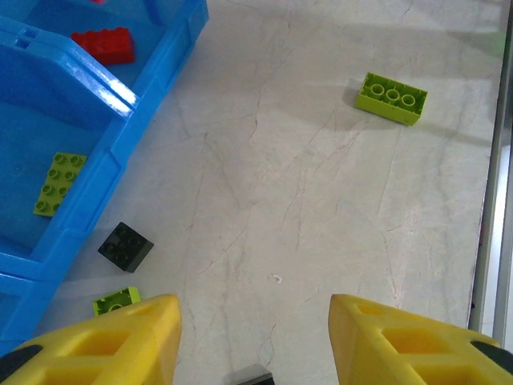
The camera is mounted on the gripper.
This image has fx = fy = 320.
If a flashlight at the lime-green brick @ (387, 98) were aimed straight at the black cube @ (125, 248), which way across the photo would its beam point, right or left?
left
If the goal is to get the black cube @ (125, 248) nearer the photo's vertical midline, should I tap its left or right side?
left
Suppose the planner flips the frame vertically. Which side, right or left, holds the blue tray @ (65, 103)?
left
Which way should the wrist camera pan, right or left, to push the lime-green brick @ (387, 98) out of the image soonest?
left
